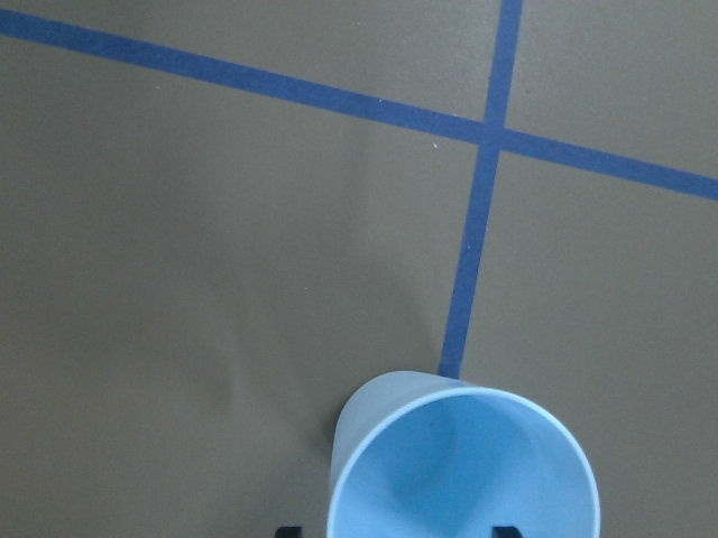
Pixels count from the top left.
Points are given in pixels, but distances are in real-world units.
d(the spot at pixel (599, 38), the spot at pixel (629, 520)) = 22.3 centimetres
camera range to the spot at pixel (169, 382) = 21.1 centimetres
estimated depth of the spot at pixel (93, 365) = 20.7 centimetres
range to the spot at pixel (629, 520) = 24.1 centimetres
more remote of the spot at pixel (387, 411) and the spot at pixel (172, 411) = The spot at pixel (172, 411)
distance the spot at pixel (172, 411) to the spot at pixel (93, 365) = 3.6 centimetres
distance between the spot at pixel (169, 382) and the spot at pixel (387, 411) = 9.9 centimetres
